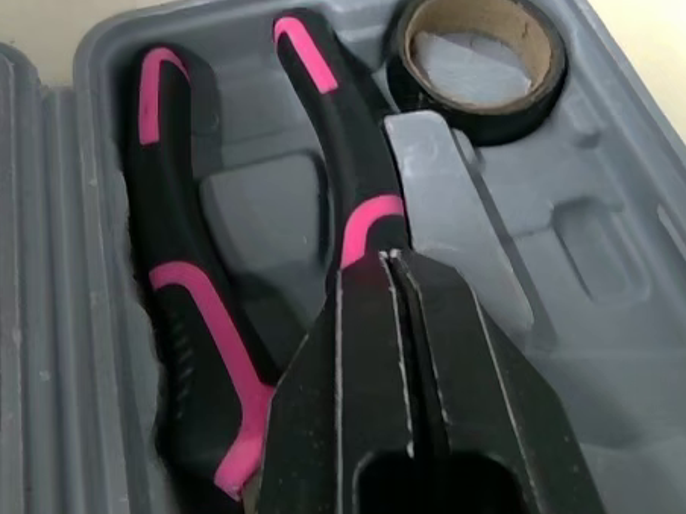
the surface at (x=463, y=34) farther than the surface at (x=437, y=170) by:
0.026 m
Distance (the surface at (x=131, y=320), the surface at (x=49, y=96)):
0.055 m
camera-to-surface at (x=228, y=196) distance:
0.128 m
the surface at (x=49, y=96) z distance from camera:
0.124 m
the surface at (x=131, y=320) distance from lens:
0.106 m
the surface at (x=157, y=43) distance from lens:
0.137 m
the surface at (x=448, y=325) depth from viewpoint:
0.070 m
